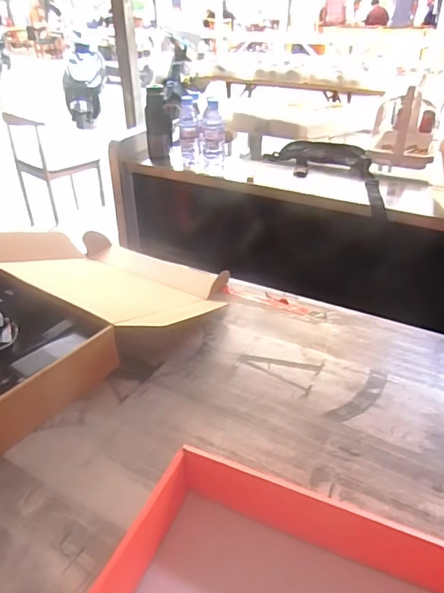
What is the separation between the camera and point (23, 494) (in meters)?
0.588

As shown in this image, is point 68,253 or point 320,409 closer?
point 320,409

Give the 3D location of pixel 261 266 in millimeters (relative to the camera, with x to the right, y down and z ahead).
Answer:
(138, -106, 1657)

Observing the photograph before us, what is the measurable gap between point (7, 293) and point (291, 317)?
53.3 centimetres

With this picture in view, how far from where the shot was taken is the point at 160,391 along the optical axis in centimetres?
73.1

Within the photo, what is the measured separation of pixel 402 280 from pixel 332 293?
0.182 metres

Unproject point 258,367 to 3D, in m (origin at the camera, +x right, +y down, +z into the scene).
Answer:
(0.062, 0.119, 0.784)

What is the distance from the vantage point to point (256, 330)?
0.870 meters

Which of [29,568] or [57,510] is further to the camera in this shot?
[57,510]

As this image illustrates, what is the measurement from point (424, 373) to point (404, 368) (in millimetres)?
31

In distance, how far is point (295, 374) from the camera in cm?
76.5

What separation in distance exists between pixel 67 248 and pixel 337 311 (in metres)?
0.657

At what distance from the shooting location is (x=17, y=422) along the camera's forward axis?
2.101 ft

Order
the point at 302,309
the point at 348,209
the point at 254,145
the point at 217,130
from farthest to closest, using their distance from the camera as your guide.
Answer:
the point at 254,145 > the point at 217,130 > the point at 348,209 > the point at 302,309

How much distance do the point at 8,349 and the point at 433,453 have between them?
0.647 m

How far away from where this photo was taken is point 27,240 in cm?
106.5

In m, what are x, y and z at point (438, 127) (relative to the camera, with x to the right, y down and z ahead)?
(0.631, -0.494, 1.365)

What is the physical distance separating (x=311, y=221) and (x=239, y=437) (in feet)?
2.398

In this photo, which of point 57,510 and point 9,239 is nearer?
point 57,510

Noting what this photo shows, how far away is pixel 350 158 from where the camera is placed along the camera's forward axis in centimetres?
139.4

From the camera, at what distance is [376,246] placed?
45.76 inches

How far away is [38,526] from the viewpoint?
55.0 centimetres

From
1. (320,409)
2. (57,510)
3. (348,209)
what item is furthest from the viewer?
(348,209)
